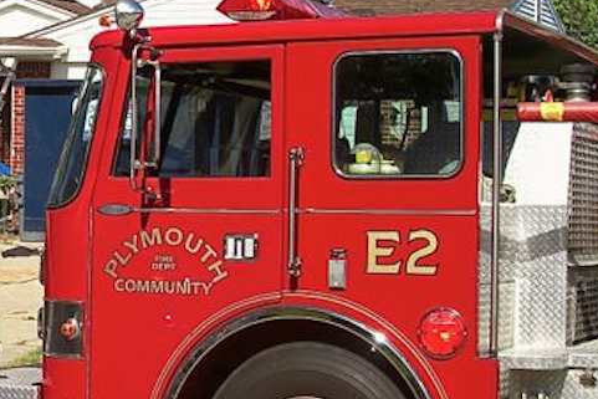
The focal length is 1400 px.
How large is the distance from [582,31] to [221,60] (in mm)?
26799

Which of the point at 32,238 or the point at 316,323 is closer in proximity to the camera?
the point at 316,323

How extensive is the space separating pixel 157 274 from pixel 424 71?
1484 millimetres

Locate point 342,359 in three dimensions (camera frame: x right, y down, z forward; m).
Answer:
(0.18, 0.66, 5.80)

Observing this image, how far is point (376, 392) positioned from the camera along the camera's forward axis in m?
5.71

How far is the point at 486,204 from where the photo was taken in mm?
5747

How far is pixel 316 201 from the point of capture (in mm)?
5899

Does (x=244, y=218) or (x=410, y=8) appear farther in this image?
(x=410, y=8)

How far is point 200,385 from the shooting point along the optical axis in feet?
20.5

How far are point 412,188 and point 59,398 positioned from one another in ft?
6.29

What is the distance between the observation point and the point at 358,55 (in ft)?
19.4

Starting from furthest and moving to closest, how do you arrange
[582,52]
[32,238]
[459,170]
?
[32,238] → [582,52] → [459,170]

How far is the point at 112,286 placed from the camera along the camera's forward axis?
247 inches

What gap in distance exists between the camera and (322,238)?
587 cm

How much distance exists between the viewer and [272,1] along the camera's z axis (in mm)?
6212

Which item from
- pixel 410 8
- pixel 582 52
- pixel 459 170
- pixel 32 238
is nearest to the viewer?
pixel 459 170

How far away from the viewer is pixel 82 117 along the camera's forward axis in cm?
643

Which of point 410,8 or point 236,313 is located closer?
point 236,313

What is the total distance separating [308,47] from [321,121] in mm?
322

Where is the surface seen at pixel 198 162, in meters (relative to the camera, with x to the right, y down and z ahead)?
(-0.45, -0.17, 6.19)

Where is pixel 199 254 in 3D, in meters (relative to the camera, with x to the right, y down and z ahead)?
(-0.43, 0.24, 6.11)

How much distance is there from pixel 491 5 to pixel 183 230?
54.9ft

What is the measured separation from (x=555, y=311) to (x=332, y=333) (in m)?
0.93
